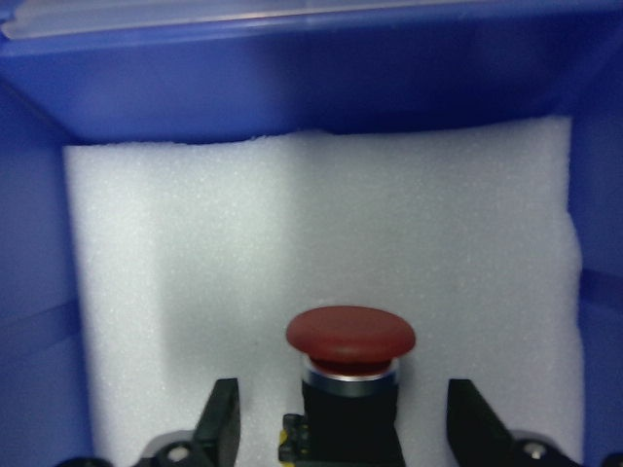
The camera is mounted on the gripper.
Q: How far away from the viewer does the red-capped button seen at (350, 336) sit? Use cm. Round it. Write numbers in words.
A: sixteen centimetres
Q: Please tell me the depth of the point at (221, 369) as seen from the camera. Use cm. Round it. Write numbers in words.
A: nineteen centimetres
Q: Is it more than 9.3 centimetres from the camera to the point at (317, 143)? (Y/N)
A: Y
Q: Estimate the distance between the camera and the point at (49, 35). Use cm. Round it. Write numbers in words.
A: fourteen centimetres
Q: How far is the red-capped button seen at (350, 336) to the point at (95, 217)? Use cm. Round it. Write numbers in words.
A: twelve centimetres
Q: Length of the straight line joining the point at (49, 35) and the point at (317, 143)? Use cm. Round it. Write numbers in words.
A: ten centimetres
